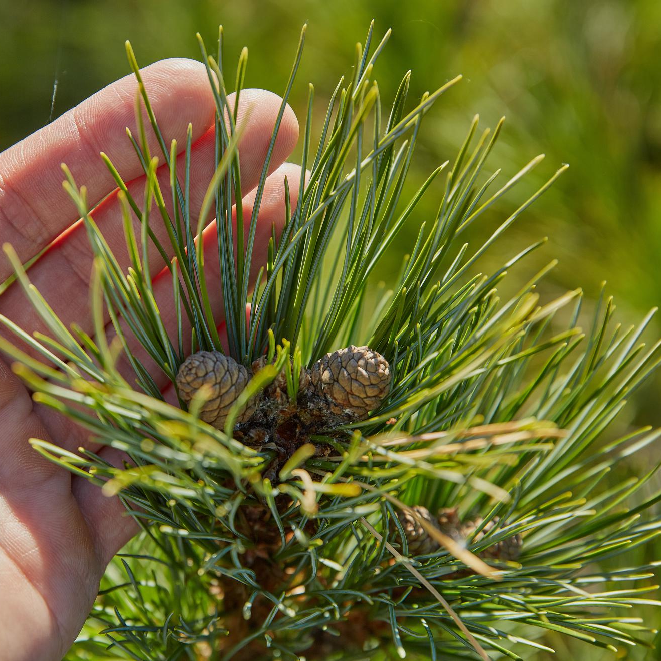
Q1. Compared with the brown pine cone at <218, 383>, is the point at <267, 553> farther from the camera? True or false?
A1. True

Q2. Which is closest to the camera between the point at <474, 303> and the point at <6, 468>?
A2. The point at <474, 303>

Q3. Distance of the point at <84, 161> from the lens? In m, please. Roughly is fine.
A3. About 0.24 metres

